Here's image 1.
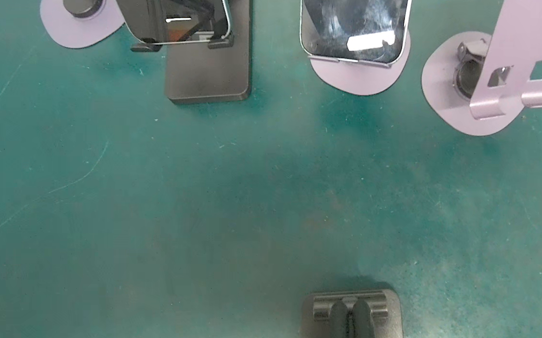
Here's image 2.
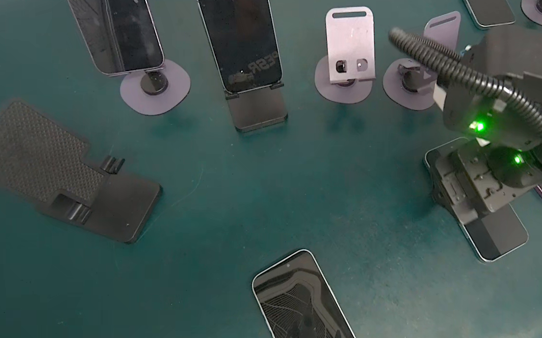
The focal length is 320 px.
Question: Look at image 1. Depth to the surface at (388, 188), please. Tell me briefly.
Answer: Somewhere near 9.4 inches.

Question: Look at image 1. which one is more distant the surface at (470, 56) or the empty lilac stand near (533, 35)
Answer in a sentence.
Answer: The surface at (470, 56) sits farther back.

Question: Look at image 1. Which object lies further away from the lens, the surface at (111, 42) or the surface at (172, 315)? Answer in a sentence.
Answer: It's the surface at (111, 42).

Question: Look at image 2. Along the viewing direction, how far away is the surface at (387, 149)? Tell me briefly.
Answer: Around 16.0 inches.

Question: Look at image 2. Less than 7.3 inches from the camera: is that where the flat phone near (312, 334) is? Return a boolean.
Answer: false

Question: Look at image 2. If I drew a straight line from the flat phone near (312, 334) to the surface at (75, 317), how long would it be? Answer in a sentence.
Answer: I get 9.3 inches.

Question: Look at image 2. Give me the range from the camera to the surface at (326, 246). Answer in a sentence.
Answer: I'd say 14.3 inches.

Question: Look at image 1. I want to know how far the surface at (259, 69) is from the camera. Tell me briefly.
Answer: Roughly 11.5 inches from the viewpoint.

